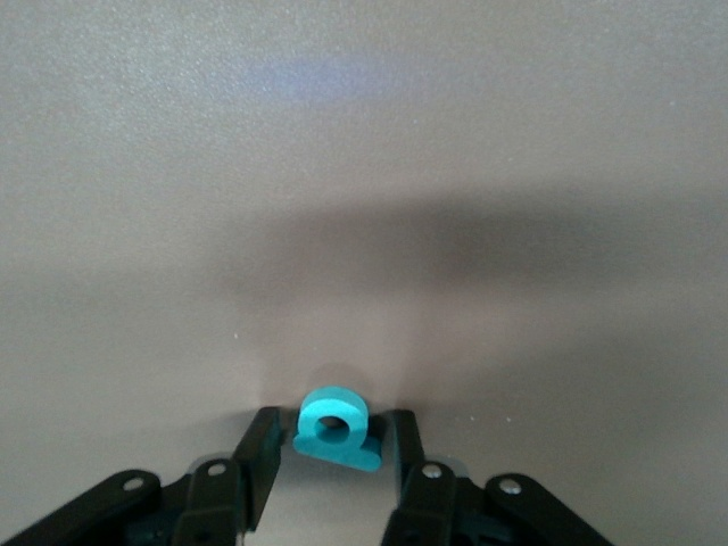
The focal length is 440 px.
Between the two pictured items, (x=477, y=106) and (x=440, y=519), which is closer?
(x=440, y=519)

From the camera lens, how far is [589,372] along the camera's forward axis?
5.84 inches

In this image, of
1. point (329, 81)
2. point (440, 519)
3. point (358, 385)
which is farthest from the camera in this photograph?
point (358, 385)

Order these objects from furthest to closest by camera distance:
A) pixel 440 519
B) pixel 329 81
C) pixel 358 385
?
pixel 358 385
pixel 329 81
pixel 440 519

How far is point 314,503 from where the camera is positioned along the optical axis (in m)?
0.17

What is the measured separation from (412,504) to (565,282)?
0.08 meters

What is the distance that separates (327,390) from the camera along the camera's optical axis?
148 mm

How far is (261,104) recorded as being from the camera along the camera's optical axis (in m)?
0.13

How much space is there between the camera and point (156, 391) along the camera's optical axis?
0.505 ft

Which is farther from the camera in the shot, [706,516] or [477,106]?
[706,516]

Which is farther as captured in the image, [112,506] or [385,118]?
[385,118]

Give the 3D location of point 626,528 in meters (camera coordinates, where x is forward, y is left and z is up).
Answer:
(0.165, -0.098, -0.096)

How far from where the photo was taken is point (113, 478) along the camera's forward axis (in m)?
0.11

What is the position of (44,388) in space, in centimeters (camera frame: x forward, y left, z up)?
(15.5, 11.4, -4.0)

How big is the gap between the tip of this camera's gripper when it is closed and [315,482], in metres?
0.02

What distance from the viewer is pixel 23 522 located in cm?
17.0

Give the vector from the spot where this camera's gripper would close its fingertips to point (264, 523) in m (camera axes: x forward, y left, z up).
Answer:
(0.004, 0.029, -0.036)

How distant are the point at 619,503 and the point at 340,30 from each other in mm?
188

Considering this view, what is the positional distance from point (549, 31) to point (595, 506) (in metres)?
0.16

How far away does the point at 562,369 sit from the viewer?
0.486 ft

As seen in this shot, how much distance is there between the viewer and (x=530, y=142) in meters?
0.13

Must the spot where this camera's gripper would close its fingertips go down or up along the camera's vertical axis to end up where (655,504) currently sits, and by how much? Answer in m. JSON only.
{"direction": "down", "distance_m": 0.025}

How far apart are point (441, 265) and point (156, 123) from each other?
0.10 metres

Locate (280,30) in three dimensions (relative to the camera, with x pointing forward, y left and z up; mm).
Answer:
(123, 24, 69)

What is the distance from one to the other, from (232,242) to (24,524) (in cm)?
14.4

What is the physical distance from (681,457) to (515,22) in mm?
158

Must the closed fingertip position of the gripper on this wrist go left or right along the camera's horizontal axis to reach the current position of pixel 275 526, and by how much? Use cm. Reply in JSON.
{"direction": "left", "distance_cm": 2.4}
